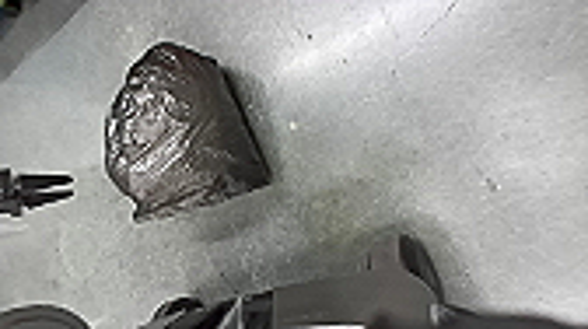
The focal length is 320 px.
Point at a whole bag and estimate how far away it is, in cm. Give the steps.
Location: (180, 131)
Opposite edges: (136, 62), (204, 204)
Size in pixels = sqrt((204 - 136)^2 + (204 - 62)^2) = 157 px
True size: about 28.6 cm
Depth = focal length * true size / size in pixels = 320 * 28.6 / 157 = 58.3 cm
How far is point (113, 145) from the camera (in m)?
0.59
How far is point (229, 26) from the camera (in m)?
0.71
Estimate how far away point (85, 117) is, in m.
1.01
